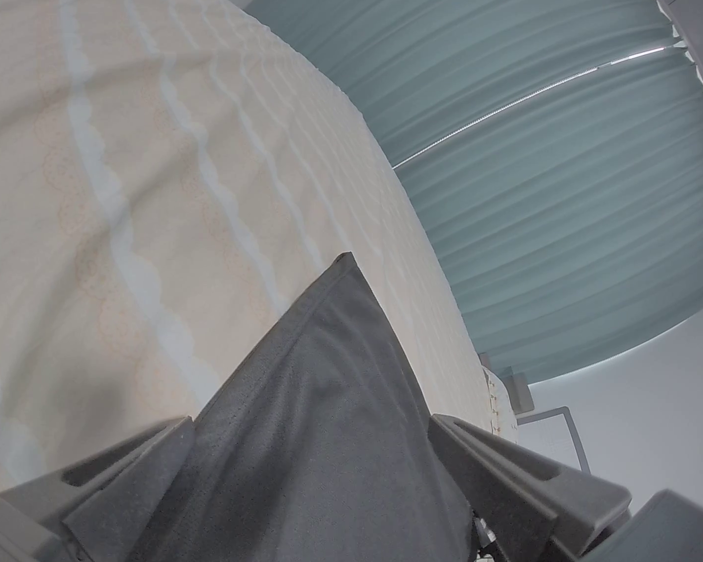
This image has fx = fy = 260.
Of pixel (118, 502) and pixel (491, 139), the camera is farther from pixel (491, 139).
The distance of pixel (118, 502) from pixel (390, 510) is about 8 in.
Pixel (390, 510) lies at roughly 7 in from the camera.
